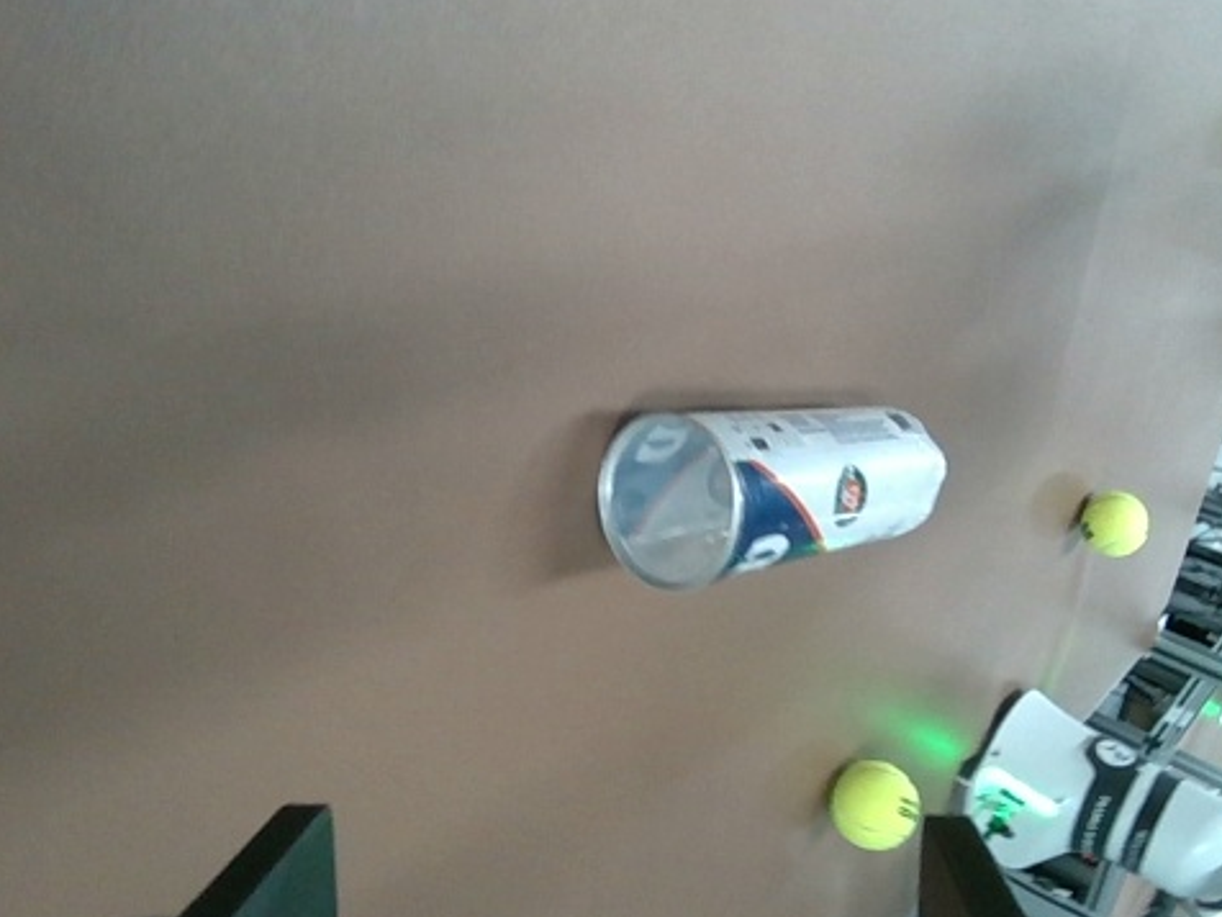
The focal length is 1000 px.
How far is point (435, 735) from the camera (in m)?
0.41
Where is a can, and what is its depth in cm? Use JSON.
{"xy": [709, 494], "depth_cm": 41.6}
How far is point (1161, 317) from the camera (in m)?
1.03
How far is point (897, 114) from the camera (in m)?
0.52
